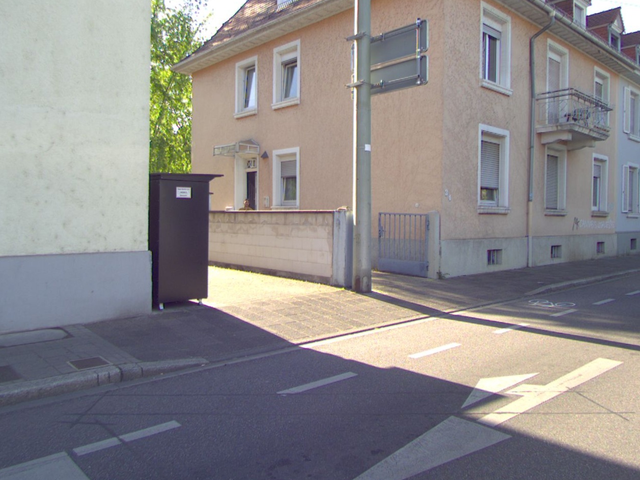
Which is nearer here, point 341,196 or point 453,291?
point 453,291

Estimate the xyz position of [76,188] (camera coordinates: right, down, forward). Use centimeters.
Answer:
(-316, -64, 629)

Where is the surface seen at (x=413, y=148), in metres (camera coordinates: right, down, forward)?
(2.33, -2.24, 12.93)

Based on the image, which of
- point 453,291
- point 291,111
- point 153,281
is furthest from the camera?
point 291,111

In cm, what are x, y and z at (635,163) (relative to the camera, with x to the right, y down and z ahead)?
(1367, -325, 2330)

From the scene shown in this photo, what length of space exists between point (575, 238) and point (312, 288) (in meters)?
12.4

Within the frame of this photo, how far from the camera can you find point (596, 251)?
19539mm

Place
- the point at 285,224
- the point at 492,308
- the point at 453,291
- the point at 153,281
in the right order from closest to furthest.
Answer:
the point at 153,281, the point at 492,308, the point at 453,291, the point at 285,224

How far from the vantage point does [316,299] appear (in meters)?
8.67

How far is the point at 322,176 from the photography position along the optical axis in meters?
15.2

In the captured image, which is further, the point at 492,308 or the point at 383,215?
the point at 383,215

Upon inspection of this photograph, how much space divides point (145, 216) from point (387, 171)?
7930 millimetres

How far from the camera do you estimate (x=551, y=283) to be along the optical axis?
39.2ft

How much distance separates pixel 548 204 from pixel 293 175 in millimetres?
8149

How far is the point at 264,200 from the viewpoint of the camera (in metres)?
17.2

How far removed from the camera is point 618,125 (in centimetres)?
2109

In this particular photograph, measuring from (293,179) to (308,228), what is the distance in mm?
6371

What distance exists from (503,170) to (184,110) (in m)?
20.4

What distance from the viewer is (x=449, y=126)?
12.4 metres

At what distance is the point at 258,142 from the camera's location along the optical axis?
17.3 m

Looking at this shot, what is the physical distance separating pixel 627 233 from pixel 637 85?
6.22 meters

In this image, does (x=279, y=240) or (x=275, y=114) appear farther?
(x=275, y=114)

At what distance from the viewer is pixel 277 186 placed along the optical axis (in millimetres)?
16807
